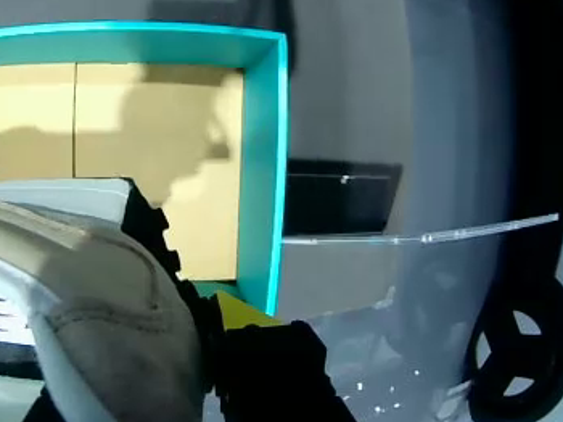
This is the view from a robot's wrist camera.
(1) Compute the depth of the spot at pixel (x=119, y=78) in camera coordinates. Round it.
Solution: 35 centimetres.
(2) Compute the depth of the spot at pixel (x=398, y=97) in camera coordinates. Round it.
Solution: 50 centimetres.
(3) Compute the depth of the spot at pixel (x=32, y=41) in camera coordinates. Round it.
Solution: 22 centimetres.
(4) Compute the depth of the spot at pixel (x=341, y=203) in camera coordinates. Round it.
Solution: 50 centimetres.
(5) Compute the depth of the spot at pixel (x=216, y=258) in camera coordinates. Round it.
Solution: 44 centimetres.
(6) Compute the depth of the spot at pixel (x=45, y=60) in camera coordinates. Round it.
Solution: 30 centimetres.
